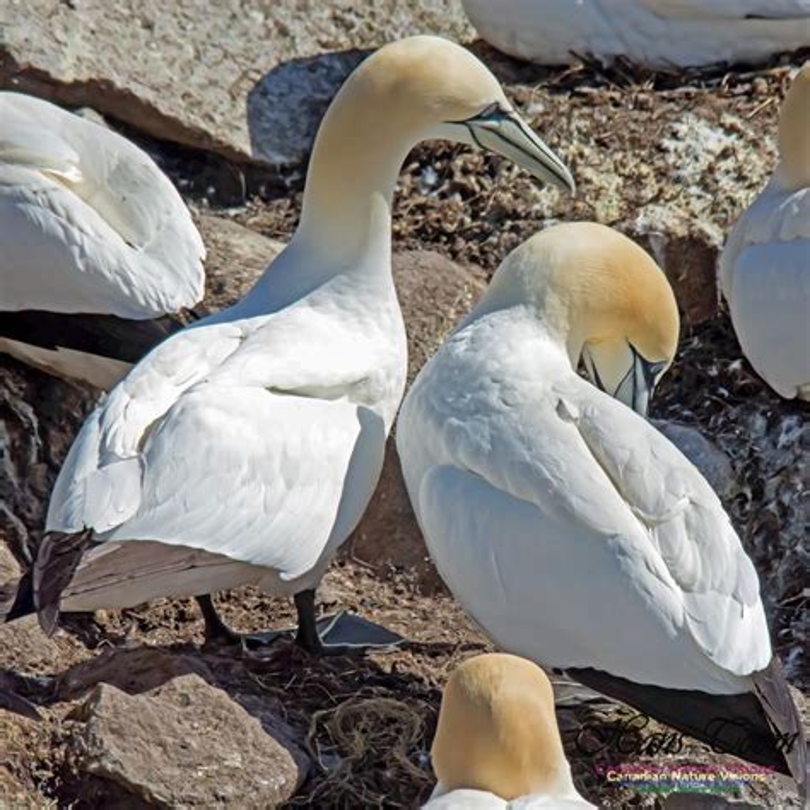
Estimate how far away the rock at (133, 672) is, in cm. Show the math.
Edge pixels: (55, 686), (207, 666)
Real span ≈ 36.9 cm
Span in pixels = √((207 − 55)² + (686 − 666)²) = 153 px
Focal length ≈ 5650 px
Depth = focal length × real span ÷ span in pixels = 5650 × 36.9 ÷ 153 = 1362.6 cm
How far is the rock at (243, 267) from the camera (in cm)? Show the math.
Edge pixels: (208, 213), (208, 312)
Real span ≈ 31.5 cm
Span in pixels = 312 − 213 = 99 px
Depth = focal length × real span ÷ span in pixels = 5650 × 31.5 ÷ 99 = 1797.7 cm
